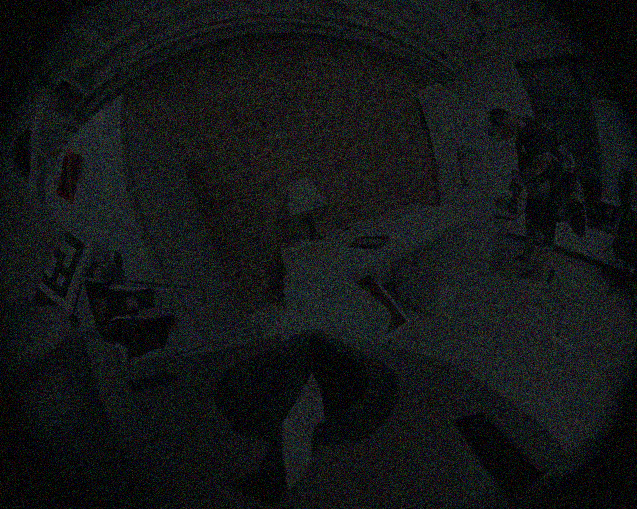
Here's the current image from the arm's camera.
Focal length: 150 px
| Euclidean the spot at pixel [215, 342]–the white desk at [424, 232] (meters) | 0.967 |
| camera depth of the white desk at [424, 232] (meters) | 0.603 |
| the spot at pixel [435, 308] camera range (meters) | 0.899 |
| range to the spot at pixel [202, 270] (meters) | 0.561 |
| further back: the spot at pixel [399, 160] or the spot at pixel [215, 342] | spot at pixel [399, 160] |
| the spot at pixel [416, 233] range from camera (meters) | 0.615 |
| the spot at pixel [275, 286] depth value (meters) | 1.039 |
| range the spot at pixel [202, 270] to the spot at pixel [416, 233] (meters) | 0.970 |
